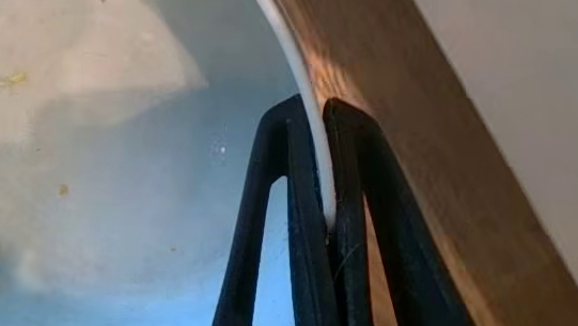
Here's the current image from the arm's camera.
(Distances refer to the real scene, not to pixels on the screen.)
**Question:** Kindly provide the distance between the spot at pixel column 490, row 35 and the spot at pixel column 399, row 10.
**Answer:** 19.8 cm

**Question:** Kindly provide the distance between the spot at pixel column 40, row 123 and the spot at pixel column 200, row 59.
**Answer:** 4.4 cm

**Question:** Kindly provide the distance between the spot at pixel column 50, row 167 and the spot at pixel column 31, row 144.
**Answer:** 0.7 cm

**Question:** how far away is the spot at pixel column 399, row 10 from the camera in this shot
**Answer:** 57.9 cm

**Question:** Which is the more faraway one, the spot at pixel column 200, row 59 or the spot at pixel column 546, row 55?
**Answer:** the spot at pixel column 546, row 55

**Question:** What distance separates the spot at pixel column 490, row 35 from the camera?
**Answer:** 39.0 cm

